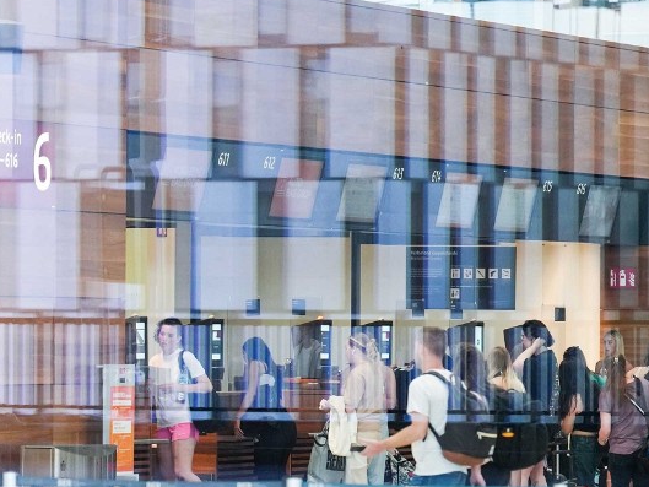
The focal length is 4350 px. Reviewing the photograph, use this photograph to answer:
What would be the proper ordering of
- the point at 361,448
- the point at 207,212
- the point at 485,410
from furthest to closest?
1. the point at 207,212
2. the point at 361,448
3. the point at 485,410

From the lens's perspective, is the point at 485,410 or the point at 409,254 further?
the point at 409,254

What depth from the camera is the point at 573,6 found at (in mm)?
40018

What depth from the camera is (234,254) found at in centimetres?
3388

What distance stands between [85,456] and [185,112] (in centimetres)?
453

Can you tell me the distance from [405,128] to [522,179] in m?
2.26

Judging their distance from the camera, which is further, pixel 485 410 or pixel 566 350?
pixel 566 350

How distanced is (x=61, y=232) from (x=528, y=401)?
325 centimetres

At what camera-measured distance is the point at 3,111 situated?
92.2ft

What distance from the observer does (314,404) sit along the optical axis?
3425 centimetres

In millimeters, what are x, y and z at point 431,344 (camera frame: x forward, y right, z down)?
(21907, 537, 506)

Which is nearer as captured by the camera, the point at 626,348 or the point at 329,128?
the point at 329,128

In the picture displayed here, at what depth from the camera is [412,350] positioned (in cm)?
3520

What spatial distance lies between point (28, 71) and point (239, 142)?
485 cm

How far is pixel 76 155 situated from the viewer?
2895 centimetres

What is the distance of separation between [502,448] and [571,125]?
56.1 feet

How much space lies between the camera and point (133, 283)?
29.9m

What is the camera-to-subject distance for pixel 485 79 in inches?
1476

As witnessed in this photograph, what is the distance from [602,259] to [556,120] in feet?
6.53

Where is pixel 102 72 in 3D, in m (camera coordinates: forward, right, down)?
(29.47, -1.50, -1.15)

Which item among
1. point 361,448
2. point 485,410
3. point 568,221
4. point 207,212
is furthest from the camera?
point 568,221

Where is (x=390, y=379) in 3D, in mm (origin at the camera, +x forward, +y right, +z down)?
(34432, 524, 1077)

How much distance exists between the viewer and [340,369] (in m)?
35.0
